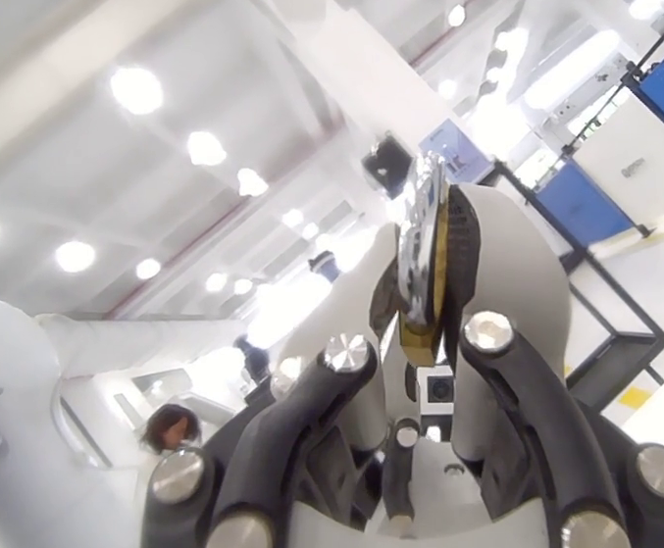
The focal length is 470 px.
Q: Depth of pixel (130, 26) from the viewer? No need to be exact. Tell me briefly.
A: In camera coordinates, pixel (130, 26) has a depth of 116 in.
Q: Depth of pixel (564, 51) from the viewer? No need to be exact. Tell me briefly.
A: In camera coordinates, pixel (564, 51) has a depth of 196 in.
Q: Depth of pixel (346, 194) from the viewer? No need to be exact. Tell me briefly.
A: In camera coordinates, pixel (346, 194) has a depth of 234 in.
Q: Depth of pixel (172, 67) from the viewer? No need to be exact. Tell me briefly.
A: In camera coordinates, pixel (172, 67) has a depth of 143 in.
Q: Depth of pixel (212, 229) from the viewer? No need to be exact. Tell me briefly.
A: In camera coordinates, pixel (212, 229) has a depth of 224 in.
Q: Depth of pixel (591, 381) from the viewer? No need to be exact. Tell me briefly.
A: In camera coordinates, pixel (591, 381) has a depth of 50 in.
